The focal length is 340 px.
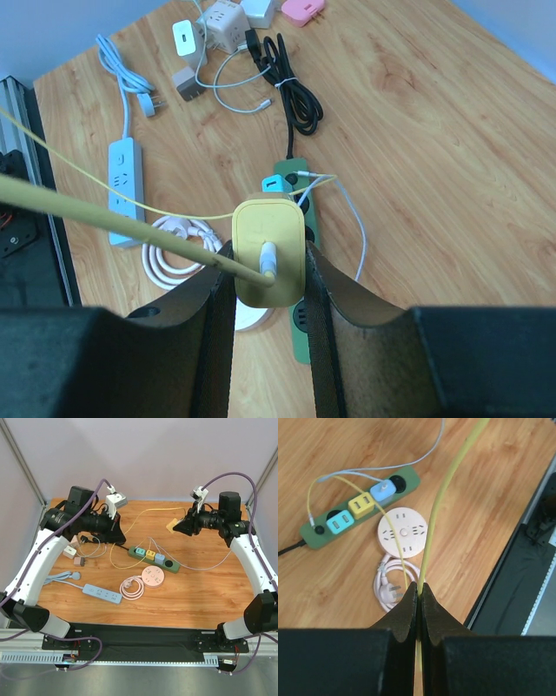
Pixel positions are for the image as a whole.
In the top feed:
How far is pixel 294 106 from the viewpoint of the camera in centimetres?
49.3

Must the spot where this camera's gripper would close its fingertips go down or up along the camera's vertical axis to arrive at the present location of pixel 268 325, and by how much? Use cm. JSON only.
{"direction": "down", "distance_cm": 12.2}

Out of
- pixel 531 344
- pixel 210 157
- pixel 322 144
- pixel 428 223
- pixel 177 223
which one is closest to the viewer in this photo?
pixel 531 344

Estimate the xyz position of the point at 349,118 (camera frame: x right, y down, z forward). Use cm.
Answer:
(10.8, -12.7, 48.3)

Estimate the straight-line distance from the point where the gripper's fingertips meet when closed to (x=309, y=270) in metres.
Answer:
0.024

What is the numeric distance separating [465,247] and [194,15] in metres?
0.616

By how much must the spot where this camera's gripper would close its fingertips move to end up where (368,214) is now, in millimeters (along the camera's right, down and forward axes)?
(121, -12, 278)

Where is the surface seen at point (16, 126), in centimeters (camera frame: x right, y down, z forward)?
(-50.0, -15.6, 64.4)

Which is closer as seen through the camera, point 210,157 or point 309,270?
point 309,270

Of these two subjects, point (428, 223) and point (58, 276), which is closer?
point (428, 223)

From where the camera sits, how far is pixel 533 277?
0.360m

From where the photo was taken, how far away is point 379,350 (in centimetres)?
4.7

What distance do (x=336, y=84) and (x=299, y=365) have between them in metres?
0.393

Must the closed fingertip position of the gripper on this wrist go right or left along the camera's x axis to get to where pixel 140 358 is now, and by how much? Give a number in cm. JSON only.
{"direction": "left", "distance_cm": 1.8}

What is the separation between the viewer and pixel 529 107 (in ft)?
1.408

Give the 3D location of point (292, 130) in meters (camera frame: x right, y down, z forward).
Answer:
(0.026, -0.110, 0.487)

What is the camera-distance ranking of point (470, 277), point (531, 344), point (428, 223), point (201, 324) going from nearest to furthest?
point (531, 344) < point (201, 324) < point (470, 277) < point (428, 223)

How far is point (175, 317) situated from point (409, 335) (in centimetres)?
4.9

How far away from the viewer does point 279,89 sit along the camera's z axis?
0.502 metres

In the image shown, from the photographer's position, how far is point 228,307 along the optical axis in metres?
0.110

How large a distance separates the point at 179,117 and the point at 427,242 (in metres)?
0.418

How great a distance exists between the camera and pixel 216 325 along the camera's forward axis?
0.088 m

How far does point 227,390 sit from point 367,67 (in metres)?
0.509

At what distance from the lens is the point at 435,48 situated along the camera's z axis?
493 millimetres

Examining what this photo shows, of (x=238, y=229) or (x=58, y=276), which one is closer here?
(x=238, y=229)

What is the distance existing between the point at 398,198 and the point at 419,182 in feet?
0.108

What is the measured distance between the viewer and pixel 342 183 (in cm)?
45.0
